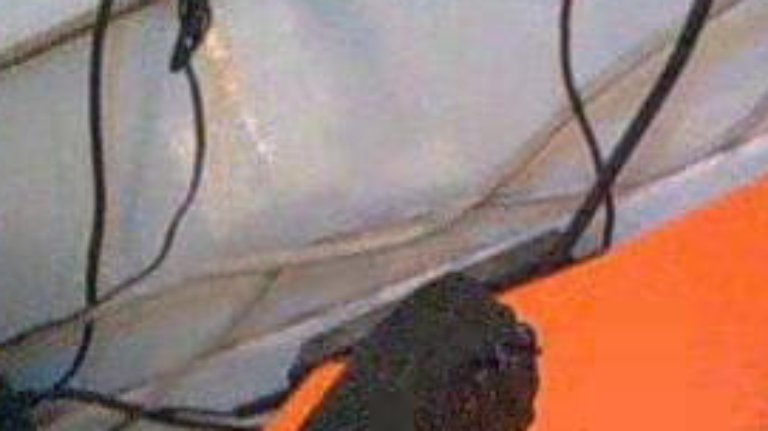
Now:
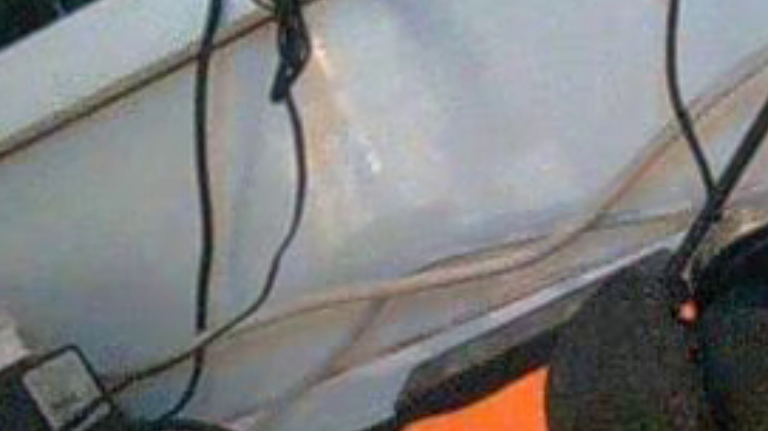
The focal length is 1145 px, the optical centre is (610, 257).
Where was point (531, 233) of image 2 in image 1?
[425, 211]
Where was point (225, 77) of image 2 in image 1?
[121, 47]
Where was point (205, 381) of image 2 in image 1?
[95, 350]
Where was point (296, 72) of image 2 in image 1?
[195, 42]
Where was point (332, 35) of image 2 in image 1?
[234, 8]
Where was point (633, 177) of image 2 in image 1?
[525, 159]
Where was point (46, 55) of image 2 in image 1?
out of view
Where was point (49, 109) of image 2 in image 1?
out of view
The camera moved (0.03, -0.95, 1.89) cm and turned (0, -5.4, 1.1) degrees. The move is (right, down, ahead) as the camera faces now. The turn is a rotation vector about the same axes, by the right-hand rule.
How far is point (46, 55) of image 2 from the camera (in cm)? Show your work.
In image 1: out of view, so can't triangulate
Estimated depth ≈ 51.4 cm
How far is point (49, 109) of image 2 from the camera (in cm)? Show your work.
In image 1: out of view, so can't triangulate
Estimated depth ≈ 52.2 cm
